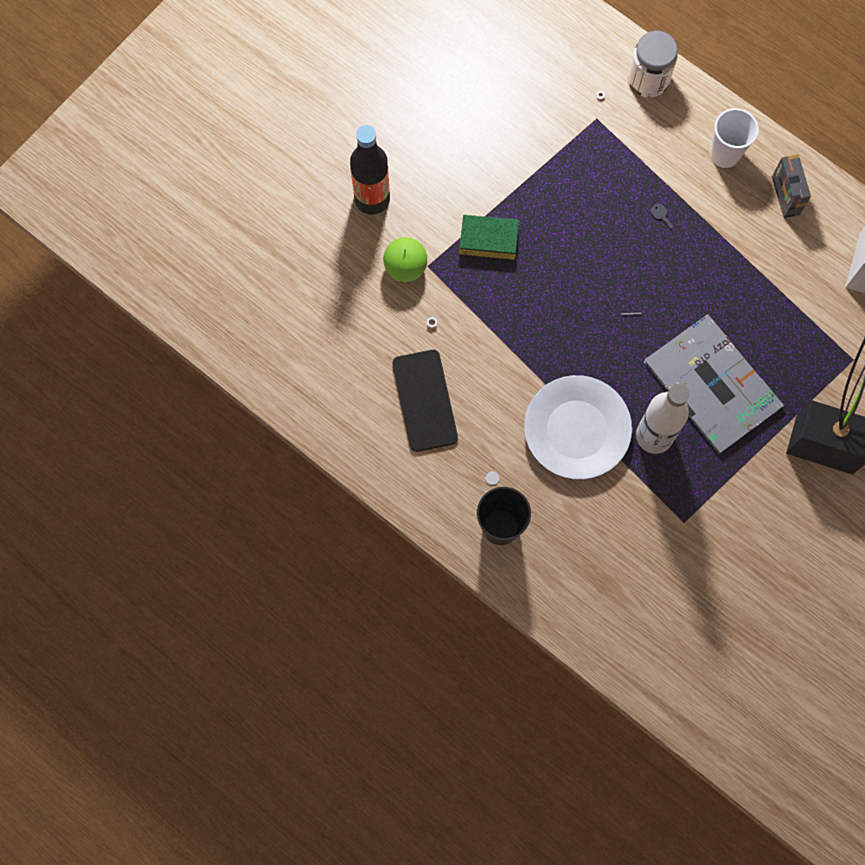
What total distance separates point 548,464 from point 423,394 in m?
0.230

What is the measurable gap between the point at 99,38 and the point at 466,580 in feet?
5.356

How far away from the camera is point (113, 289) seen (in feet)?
7.668

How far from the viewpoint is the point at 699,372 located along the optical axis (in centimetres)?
228.8

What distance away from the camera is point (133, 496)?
9.403 feet

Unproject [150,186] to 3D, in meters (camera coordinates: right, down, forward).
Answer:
(-0.471, -0.411, 2.385)

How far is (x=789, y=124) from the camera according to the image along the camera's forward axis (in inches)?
121.32

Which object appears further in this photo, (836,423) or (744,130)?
(744,130)

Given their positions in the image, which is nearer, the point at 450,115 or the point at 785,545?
the point at 785,545

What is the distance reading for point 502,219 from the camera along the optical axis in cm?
233.9

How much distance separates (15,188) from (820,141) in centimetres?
169.1

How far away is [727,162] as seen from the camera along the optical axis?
2.367 meters

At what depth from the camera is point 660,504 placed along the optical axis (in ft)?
7.360

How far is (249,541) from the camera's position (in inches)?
111.91

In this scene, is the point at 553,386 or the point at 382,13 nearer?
the point at 553,386

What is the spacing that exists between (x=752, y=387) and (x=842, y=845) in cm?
70.8

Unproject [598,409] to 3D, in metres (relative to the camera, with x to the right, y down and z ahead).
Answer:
(0.264, -0.037, 2.279)
